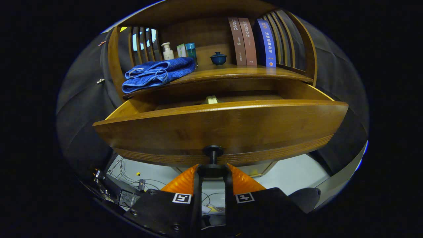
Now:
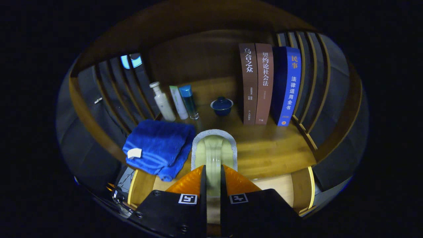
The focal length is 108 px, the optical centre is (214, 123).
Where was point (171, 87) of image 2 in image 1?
[178, 46]
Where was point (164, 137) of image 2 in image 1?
hidden
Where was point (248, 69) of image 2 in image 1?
[235, 28]
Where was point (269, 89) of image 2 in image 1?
[252, 40]
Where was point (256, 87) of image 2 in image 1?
[242, 38]
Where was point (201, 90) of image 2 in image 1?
[202, 53]
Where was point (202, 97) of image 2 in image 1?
[203, 57]
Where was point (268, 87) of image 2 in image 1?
[251, 38]
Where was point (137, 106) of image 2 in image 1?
[148, 58]
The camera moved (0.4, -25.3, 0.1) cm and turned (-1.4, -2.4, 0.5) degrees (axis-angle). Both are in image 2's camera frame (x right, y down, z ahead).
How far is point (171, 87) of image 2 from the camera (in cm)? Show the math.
Match in image 1: (178, 46)
Lens distortion: too large to triangulate
Estimated depth: about 33.5 cm
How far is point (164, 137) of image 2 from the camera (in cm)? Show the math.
Match in image 1: hidden, so can't triangulate
Estimated depth: about 24.8 cm
